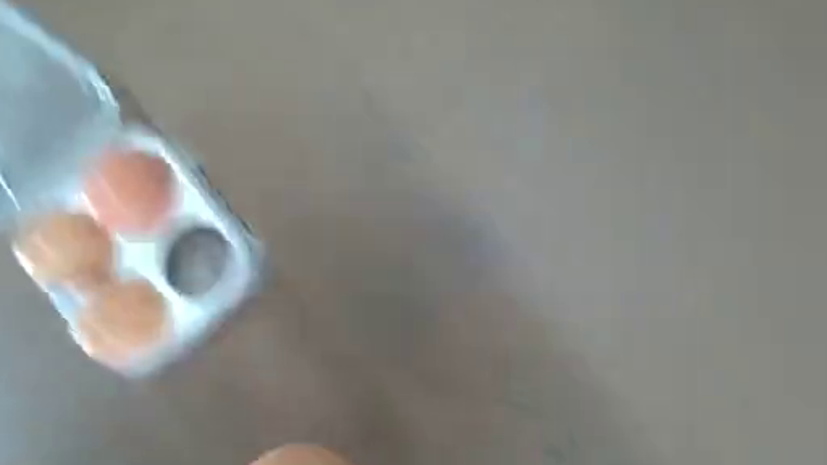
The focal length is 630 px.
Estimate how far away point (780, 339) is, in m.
0.30
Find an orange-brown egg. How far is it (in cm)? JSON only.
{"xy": [121, 322], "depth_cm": 32.0}
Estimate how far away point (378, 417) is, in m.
0.35
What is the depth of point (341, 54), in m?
0.32
